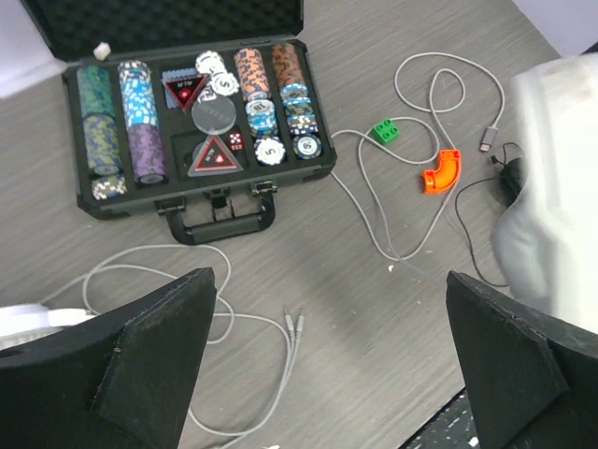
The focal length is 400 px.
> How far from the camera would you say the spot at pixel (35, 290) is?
Roughly 53.8 centimetres
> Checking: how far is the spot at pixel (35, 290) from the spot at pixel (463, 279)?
Roughly 56.5 centimetres
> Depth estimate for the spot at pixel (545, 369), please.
Roughly 7.6 centimetres
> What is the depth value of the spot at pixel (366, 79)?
Roughly 65.5 centimetres
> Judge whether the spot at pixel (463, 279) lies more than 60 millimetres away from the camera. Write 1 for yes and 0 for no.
1
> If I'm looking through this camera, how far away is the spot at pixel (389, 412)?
Roughly 52.5 centimetres
